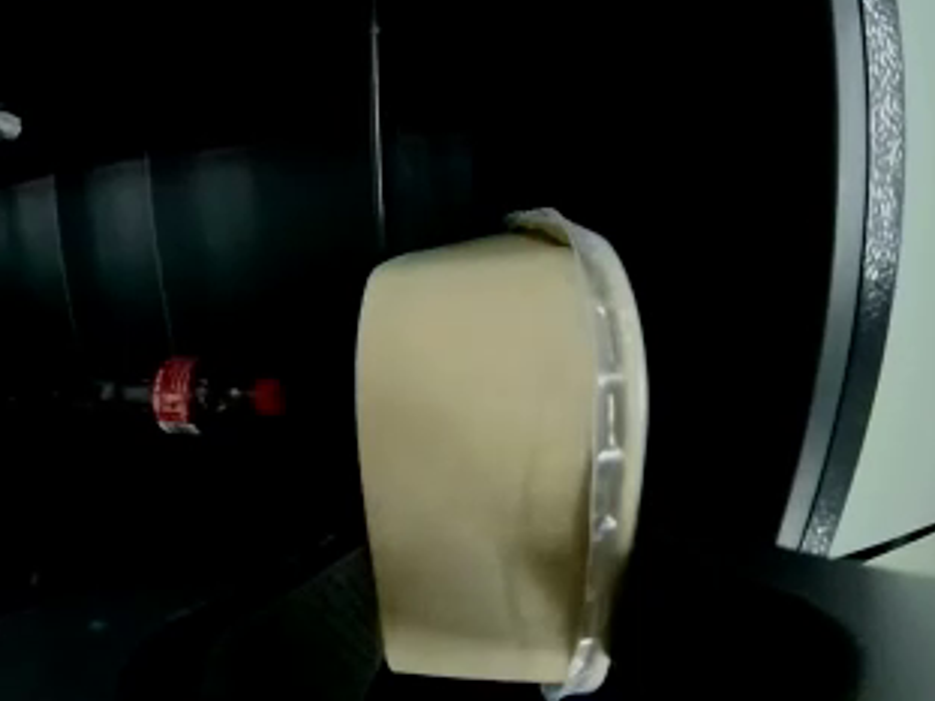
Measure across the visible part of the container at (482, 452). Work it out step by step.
Physical size ≈ 5.1 cm
Edge pixels: (359, 454), (644, 454)
Apparent size = 644 − 359 = 285 px
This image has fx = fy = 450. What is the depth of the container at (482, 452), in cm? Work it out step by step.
Depth = focal length × physical size / apparent size = 450 × 5.1 / 285 = 8.1 cm
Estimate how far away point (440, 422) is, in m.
0.077
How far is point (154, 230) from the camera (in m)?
0.393
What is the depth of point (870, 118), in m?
0.110
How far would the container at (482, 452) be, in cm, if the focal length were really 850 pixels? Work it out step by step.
Depth = focal length × physical size / apparent size = 850 × 5.1 / 285 = 15.2 cm
